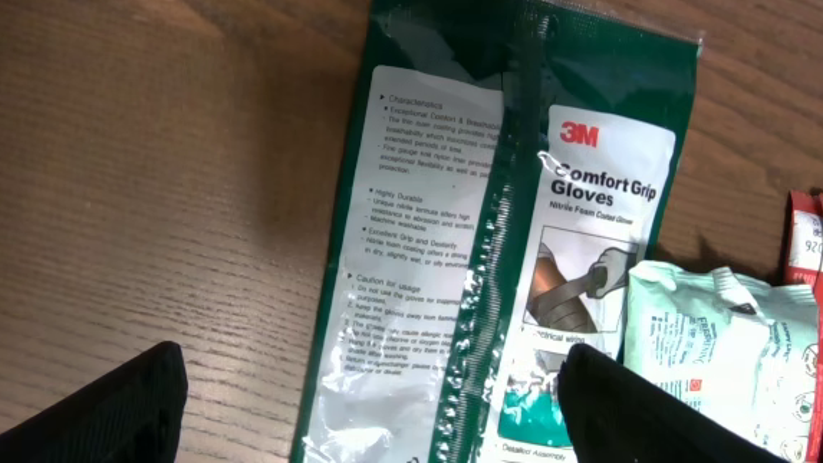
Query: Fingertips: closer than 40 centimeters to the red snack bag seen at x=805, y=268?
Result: Yes
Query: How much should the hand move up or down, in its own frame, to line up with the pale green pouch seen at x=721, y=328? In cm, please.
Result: down by 5.1
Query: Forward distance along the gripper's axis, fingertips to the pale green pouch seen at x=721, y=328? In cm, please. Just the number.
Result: 7.2
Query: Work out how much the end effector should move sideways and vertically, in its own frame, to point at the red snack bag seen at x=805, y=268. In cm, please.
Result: right by 19.2, down by 4.2
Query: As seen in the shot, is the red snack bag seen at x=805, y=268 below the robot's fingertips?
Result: No
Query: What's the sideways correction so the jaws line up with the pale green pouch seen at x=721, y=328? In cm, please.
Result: right by 14.0
